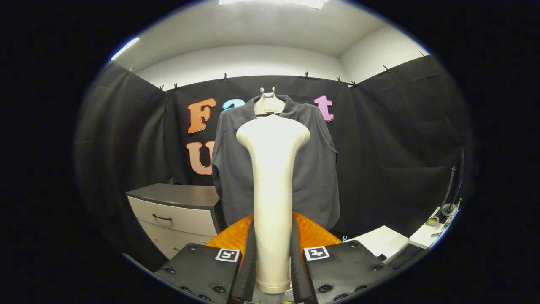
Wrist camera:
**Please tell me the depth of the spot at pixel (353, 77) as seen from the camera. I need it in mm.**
1305

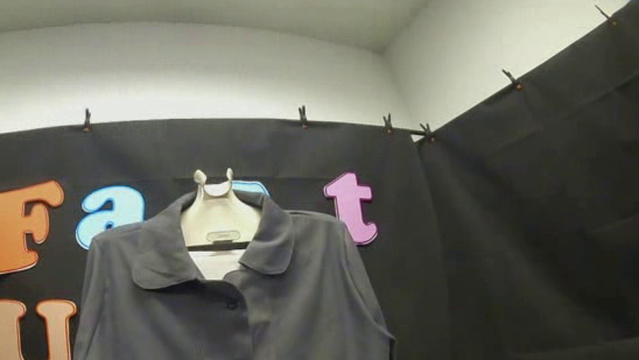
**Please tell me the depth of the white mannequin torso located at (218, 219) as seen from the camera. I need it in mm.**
545

